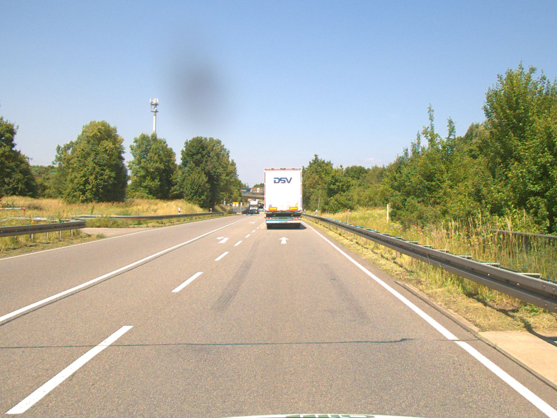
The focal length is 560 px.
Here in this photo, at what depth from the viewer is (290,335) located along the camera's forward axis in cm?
662

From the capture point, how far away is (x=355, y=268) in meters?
13.9

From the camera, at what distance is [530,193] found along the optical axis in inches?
626

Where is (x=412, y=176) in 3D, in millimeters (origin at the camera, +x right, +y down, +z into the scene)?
(7794, -1826, 32394)

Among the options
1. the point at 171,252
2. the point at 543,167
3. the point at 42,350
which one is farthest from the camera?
the point at 171,252

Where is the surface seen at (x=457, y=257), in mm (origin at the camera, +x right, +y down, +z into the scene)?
(2938, 754, 9138)

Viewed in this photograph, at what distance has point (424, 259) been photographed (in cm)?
1152

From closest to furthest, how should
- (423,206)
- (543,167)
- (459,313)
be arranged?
(459,313) < (543,167) < (423,206)

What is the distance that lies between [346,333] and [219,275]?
6131 millimetres

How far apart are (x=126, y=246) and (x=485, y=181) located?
13.2 metres

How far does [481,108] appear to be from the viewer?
17.7 meters

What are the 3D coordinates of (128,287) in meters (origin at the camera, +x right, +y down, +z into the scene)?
(-2.79, 1.40, 10.62)

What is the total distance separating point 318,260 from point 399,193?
729 inches

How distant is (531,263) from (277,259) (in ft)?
30.9

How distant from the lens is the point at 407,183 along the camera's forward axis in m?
29.5

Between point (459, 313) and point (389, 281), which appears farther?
point (389, 281)

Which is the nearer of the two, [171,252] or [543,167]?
[543,167]

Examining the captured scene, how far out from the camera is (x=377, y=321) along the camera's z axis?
24.4 ft

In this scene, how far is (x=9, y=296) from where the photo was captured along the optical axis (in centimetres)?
964

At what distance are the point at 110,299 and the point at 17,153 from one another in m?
45.0

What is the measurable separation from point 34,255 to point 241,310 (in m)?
11.4

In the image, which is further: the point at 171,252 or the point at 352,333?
the point at 171,252

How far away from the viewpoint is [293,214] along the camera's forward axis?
3763 cm
